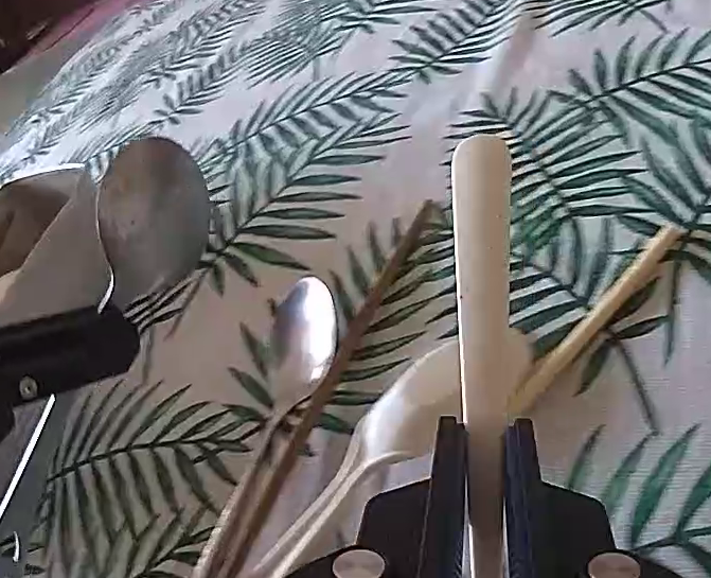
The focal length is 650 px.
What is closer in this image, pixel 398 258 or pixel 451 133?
pixel 398 258

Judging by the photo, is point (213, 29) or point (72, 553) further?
point (213, 29)

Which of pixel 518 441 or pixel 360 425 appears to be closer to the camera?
pixel 518 441

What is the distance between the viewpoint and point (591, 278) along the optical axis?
20.2 cm

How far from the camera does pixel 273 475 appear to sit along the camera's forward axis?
0.208 metres

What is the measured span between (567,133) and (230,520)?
194mm

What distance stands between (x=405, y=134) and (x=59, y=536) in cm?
23.4

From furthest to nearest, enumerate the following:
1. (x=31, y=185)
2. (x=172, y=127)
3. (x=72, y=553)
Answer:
(x=172, y=127) → (x=31, y=185) → (x=72, y=553)

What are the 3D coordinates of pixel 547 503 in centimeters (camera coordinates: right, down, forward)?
(2.8, 3.2, 9.1)

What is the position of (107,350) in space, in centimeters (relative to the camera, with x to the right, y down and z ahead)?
(-7.0, 1.7, 17.2)

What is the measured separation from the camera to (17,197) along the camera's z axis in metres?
0.365

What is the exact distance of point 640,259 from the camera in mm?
193

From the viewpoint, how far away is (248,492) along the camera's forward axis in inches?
8.18

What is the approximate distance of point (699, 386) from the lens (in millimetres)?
161

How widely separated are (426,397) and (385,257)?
81 millimetres

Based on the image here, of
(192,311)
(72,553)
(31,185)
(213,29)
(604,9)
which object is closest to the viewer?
(72,553)

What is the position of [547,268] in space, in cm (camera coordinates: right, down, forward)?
(6.4, -0.7, 21.3)

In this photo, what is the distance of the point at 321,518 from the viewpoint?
186 mm

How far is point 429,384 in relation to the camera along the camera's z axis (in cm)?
18.5

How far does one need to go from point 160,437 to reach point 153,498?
2.6 cm

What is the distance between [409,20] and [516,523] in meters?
0.354

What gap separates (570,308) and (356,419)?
0.077 meters

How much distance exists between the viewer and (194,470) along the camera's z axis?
225mm
